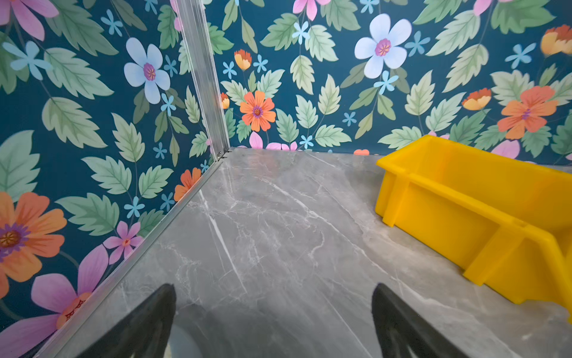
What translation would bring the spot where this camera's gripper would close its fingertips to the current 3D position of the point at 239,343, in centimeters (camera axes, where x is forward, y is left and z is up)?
(8.2, 3.2, -8.4)

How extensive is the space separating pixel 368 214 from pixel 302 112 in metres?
0.260

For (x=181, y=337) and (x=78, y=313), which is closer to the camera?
(x=181, y=337)

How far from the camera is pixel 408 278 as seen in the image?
0.214m

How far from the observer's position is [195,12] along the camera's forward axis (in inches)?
15.13

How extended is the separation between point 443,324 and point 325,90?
0.385m

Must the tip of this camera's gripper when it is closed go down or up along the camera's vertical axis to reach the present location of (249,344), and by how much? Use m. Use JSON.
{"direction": "down", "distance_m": 0.084}

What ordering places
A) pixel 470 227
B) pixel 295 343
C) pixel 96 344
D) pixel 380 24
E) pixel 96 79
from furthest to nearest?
pixel 380 24, pixel 96 79, pixel 470 227, pixel 295 343, pixel 96 344

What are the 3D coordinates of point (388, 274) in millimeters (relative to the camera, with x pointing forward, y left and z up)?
(219, -124, -96)

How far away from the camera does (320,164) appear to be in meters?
0.413

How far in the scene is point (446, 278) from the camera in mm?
211

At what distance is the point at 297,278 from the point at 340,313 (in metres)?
0.052

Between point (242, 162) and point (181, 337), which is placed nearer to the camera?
point (181, 337)

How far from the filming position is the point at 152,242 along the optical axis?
0.957ft

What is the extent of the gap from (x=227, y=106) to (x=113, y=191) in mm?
302

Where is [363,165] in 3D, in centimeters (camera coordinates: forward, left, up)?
(40.1, -17.5, 2.9)

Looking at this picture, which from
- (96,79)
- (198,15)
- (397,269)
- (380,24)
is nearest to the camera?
(397,269)

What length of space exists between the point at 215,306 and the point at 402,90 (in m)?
0.454

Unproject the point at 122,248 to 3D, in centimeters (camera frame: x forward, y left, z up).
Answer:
(29.5, 22.7, -9.3)

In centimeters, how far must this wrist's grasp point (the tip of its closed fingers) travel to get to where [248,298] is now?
13.4

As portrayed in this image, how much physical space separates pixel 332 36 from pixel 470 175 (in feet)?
1.001

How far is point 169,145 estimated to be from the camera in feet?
1.221

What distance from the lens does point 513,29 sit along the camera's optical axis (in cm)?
30.9

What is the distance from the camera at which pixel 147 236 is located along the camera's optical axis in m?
0.302

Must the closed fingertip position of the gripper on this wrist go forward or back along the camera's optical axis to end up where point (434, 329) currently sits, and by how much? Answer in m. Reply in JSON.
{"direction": "back", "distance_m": 0.030}

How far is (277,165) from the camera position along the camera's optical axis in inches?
16.90

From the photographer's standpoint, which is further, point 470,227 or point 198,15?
point 198,15
